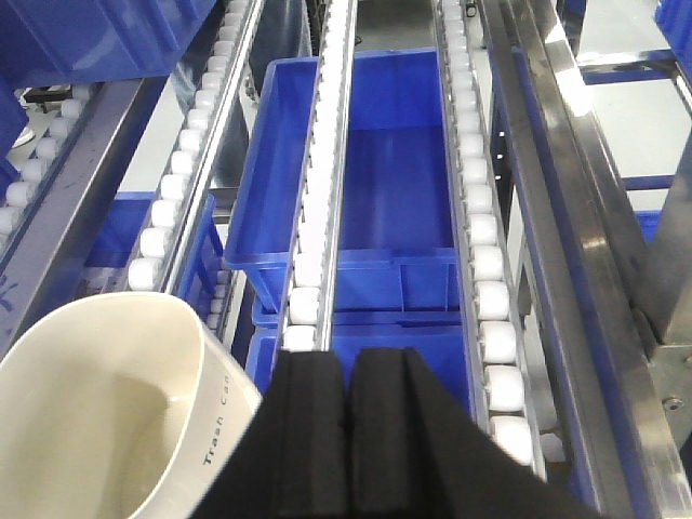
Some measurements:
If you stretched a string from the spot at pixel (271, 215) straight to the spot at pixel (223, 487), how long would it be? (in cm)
83.6 centimetres.

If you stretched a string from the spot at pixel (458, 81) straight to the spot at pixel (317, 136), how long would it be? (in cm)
17.0 centimetres.

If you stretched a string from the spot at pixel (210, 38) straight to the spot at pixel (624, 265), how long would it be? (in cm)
62.5 centimetres.

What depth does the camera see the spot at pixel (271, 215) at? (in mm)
900 millimetres.

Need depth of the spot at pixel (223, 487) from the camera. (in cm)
7.5 centimetres.

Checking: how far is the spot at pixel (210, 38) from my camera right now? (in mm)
769 millimetres.

